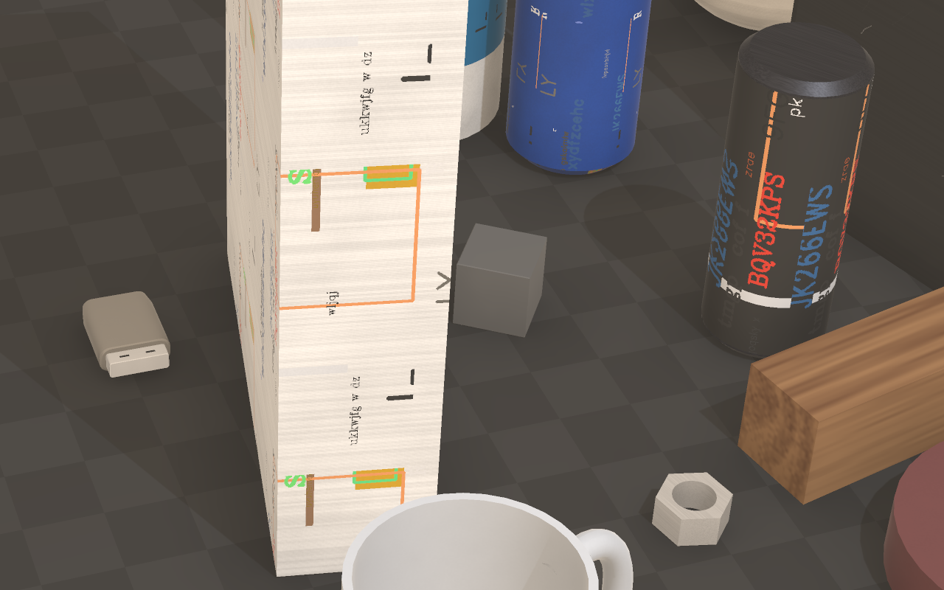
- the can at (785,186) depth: 0.921 metres
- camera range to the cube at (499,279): 0.965 metres
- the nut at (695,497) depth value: 0.896 metres
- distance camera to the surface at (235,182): 0.942 metres
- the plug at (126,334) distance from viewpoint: 0.947 metres
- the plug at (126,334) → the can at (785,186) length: 0.268 metres
